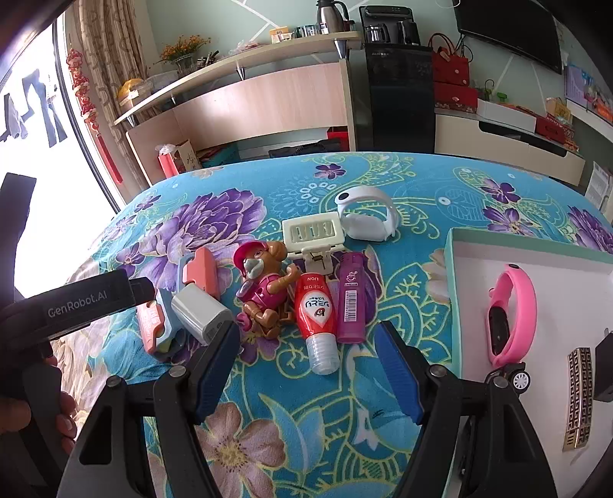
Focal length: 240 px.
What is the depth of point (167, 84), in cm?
100.5
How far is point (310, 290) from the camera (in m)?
0.167
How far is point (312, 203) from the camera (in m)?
0.264
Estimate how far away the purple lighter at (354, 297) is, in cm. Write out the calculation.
True size ≈ 1.9 cm
Endpoints: (338, 297), (365, 297)
Apparent size = 365 − 338 = 27 px
Depth = focal length × true size / apparent size = 240 × 1.9 / 27 = 16.9 cm
